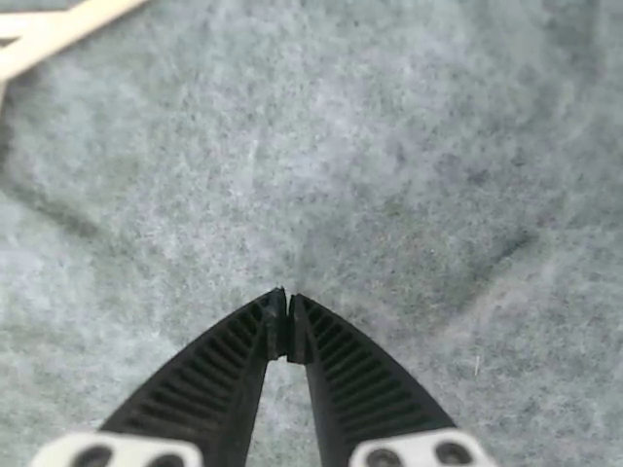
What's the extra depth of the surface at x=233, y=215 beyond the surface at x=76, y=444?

about 5.6 centimeters

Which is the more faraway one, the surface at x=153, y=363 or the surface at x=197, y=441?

the surface at x=153, y=363

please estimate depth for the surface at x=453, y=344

about 13.5 centimeters

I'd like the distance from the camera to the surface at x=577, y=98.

about 11.8 centimeters

